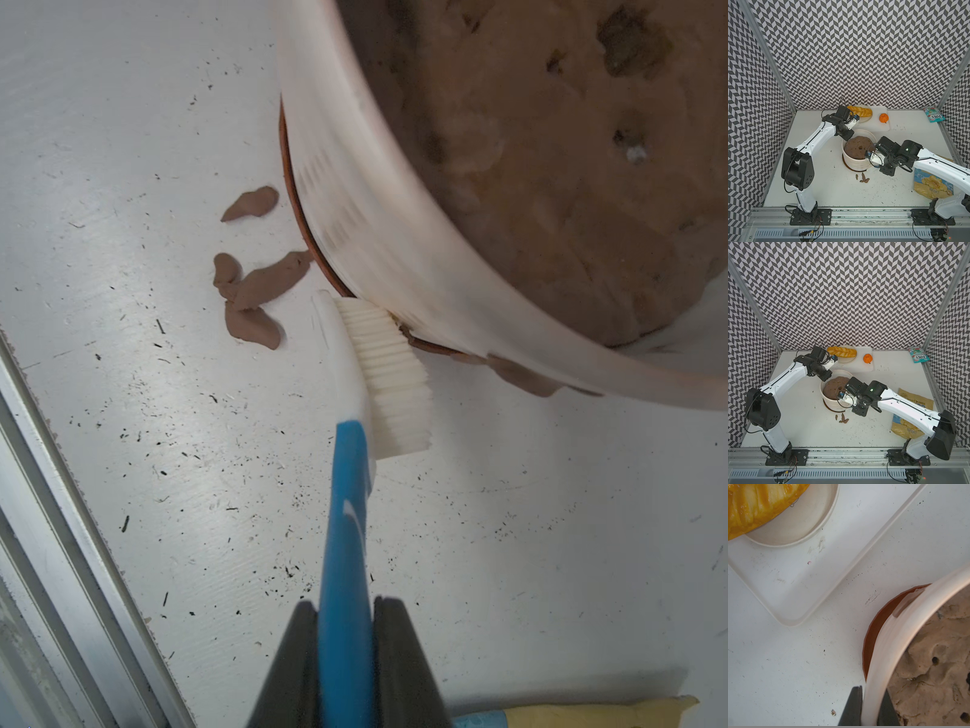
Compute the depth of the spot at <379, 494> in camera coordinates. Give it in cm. Somewhere near 26.6 cm.
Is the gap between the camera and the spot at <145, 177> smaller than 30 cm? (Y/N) Y
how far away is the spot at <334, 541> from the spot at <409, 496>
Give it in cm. My estimate is 19.6 cm.
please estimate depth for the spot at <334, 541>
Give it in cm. Maybe 8.4 cm.
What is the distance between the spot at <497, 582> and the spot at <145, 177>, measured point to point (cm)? Looks like 32.8 cm.
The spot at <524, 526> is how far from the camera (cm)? The spot at <524, 526> sits about 29.5 cm away.
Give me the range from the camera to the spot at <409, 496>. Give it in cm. Looks like 27.1 cm.
